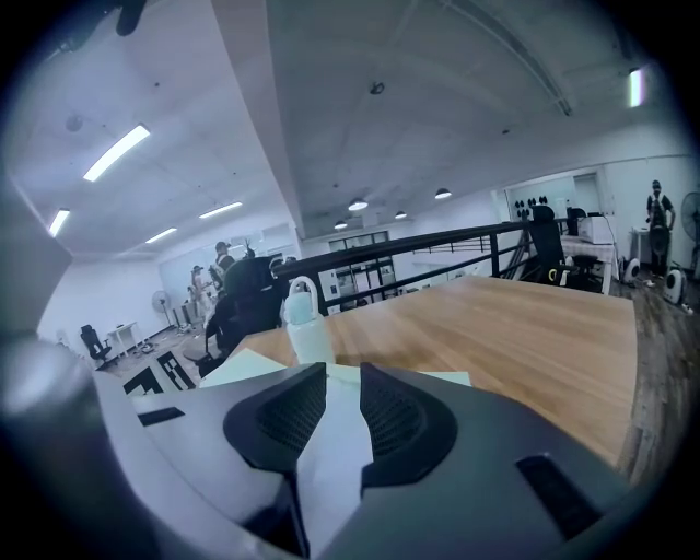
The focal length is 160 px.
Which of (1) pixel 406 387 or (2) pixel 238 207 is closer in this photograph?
(1) pixel 406 387

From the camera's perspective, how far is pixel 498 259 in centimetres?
106.0

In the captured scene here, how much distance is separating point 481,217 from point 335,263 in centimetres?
577.5

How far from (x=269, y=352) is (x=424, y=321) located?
1.646ft

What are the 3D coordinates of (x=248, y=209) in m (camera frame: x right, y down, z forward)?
(-2.806, -2.119, 4.175)

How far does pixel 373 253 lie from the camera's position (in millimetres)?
823

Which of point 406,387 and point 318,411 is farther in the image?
point 318,411

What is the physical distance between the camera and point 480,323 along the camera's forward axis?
371mm

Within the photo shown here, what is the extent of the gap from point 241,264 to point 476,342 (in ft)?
3.079

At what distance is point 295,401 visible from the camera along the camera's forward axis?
2.91 inches

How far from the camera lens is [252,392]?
0.199ft

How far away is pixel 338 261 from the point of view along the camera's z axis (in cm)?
79.1

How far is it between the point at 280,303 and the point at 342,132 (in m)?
3.568

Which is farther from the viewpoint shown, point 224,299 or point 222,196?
point 222,196

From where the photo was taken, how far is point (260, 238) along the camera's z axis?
4.889 m

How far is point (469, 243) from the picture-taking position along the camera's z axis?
4.816m

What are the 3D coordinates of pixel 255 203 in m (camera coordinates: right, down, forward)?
(-2.573, -2.240, 4.123)
